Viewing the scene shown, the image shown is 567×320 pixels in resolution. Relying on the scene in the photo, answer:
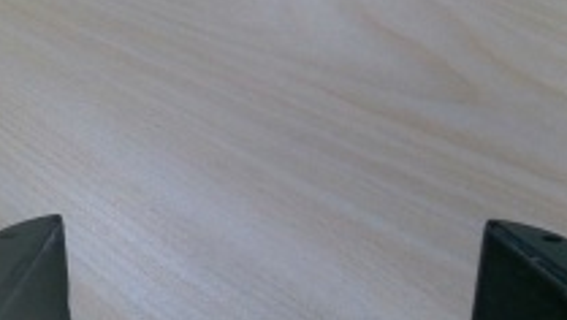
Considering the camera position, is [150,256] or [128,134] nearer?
[150,256]

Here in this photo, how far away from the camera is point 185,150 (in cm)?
16.5

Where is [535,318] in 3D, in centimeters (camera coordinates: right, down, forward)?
(3.5, 2.2, 8.5)

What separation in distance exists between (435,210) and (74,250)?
0.304ft

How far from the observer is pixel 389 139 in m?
0.164

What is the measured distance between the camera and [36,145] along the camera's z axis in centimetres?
16.9

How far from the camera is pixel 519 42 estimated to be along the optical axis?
18.1 centimetres

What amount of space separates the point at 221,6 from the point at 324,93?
0.050 m

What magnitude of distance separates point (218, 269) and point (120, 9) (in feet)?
0.339

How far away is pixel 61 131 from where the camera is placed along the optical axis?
171mm

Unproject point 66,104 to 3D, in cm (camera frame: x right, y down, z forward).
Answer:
(-6.7, -1.7, 17.7)

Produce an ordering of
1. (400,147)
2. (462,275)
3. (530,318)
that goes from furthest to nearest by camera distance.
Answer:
(400,147)
(462,275)
(530,318)

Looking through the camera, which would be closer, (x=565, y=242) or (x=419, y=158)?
(x=565, y=242)

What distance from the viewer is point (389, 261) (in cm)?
14.3

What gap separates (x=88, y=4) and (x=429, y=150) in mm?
124

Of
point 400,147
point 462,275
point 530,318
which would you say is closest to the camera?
point 530,318

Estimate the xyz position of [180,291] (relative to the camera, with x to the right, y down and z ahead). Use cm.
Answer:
(-2.5, 3.2, 14.1)

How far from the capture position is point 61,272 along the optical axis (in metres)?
0.091

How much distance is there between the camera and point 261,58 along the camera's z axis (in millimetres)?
183

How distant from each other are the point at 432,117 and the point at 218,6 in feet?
0.258

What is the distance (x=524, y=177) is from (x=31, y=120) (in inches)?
5.47

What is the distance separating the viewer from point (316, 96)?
173 millimetres
